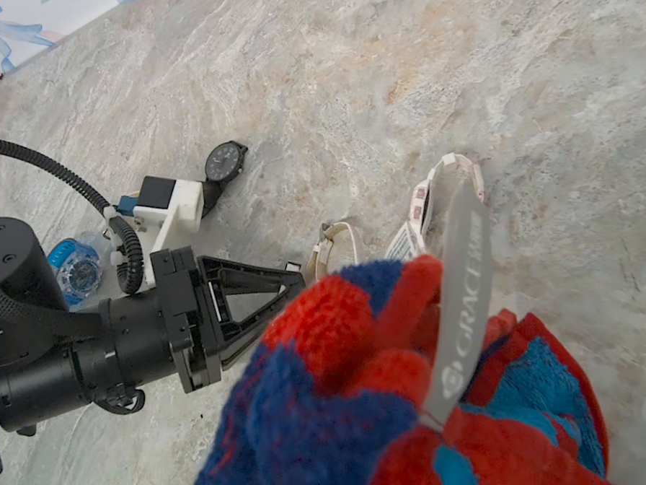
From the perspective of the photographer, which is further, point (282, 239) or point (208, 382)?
point (282, 239)

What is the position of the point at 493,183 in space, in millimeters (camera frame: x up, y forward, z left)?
(39, 332, -117)

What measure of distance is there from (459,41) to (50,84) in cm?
62.9

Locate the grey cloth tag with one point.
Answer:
[464,308]

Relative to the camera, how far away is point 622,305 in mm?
277

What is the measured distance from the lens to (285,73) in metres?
0.464

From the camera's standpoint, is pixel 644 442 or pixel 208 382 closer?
pixel 644 442

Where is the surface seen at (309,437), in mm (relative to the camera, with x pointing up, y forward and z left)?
(-27, 75, 2)

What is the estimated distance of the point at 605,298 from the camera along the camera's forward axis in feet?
0.925

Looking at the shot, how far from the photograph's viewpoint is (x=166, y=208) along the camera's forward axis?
1.199 ft

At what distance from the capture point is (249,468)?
77 mm

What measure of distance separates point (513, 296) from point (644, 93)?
0.473 feet

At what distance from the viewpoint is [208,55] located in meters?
0.538

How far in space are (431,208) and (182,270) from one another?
17.0cm

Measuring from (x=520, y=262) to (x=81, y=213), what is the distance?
1.610ft

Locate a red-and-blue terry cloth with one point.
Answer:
(520, 482)

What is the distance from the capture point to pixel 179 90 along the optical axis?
0.545m

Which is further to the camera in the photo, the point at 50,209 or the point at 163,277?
the point at 50,209

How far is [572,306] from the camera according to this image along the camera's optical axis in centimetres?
28.9
